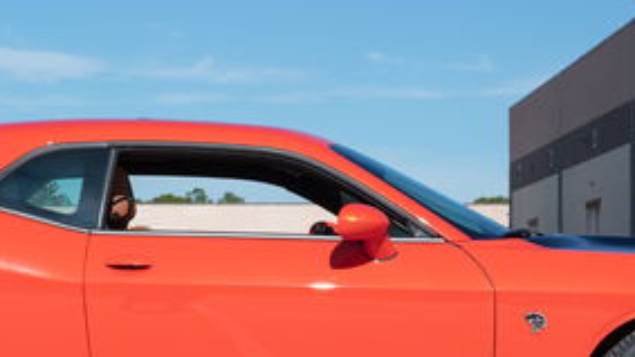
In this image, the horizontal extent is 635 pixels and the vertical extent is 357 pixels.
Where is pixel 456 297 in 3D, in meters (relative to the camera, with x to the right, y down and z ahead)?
(0.51, 0.44, 4.98)

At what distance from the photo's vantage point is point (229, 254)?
499 centimetres

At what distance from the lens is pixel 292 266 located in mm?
4968

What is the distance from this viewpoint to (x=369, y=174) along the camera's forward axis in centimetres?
526

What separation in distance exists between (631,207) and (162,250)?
4186 cm

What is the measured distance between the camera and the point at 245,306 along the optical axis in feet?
16.0

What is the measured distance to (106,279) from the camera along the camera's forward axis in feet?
16.1

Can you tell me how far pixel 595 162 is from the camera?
5061 cm

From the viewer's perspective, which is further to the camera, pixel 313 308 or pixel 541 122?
pixel 541 122

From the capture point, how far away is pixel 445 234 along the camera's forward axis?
5.13 m

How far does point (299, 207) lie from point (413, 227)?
813 mm

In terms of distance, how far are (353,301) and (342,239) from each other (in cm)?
26

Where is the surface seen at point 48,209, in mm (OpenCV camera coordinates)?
(-1035, 120, 5122)

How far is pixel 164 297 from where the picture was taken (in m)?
4.89

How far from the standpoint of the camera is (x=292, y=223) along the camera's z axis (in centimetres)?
554

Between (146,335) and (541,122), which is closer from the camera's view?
(146,335)

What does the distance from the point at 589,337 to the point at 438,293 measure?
1.92 ft

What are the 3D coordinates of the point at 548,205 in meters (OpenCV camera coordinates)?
(10.10, 1.20, 59.80)

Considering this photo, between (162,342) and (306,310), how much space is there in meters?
0.54

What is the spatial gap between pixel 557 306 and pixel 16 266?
201 cm
